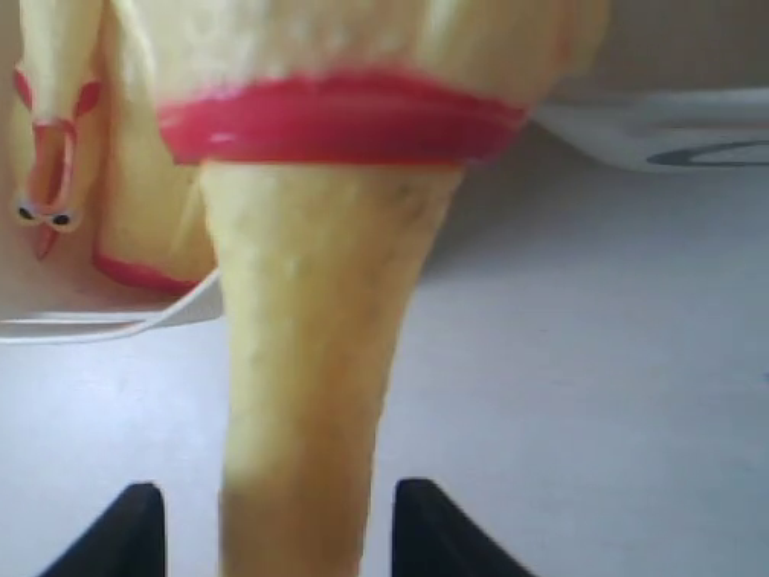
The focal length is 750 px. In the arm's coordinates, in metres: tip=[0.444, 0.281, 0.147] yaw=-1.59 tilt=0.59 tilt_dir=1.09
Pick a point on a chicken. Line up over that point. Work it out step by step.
Chicken: pixel (333, 121)
Where the gripper would land: (276, 534)
Error right in the picture ≈ 0.014 m
Error up in the picture ≈ 0.062 m
Picture right, in the arm's axes = (cos(yaw), sin(yaw)) = (cos(-1.59), sin(-1.59)) = (-0.019, -1.000)
Picture up, in the arm's axes = (-sin(yaw), cos(yaw)) = (1.000, -0.019)
Move = error right * picture right + error up * picture up = 0.014 * (-0.019, -1.000) + 0.062 * (1.000, -0.019) = (0.062, -0.015) m
Goal = tip + move = (0.444, 0.281) + (0.062, -0.015) = (0.506, 0.266) m
Length of the move = sqrt(0.062^2 + (-0.015)^2) = 0.064 m
Already lined up (within 0.02 m)? 0.064 >= 0.02, so no
